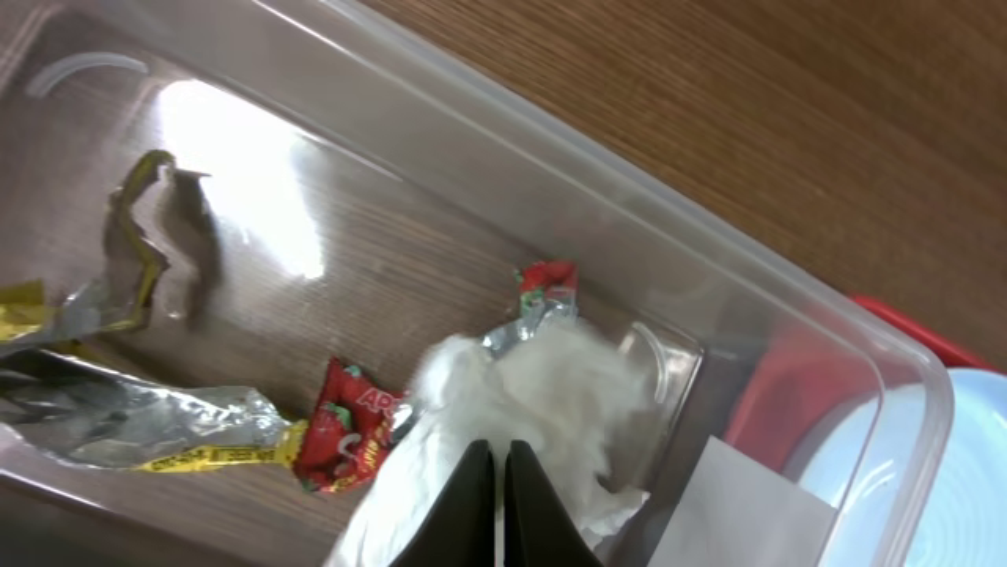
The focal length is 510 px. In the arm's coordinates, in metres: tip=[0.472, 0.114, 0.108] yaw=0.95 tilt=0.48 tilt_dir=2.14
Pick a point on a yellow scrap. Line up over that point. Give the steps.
Yellow scrap: pixel (191, 459)
Spot straight below the gripper: (447, 363)
Gap right in the image ≈ -0.081 m
Gap up in the image ≈ -0.021 m
Image right, in the arm's axes = (cos(yaw), sin(yaw)) = (cos(0.95), sin(0.95)) = (0.582, 0.813)
Image up, in the arm's axes = (-sin(yaw), cos(yaw)) = (-0.813, 0.582)
Move = gap right × image right + gap up × image up = -0.081 × (0.582, 0.813) + (-0.021) × (-0.813, 0.582) = (-0.030, -0.078) m
Target = tip + move = (0.472, 0.114) + (-0.030, -0.078) = (0.442, 0.036) m
Distance to move = √((-0.030)² + (-0.078)²) = 0.084 m
Lined up already (within 0.02 m)? 0.084 ≥ 0.02, so no
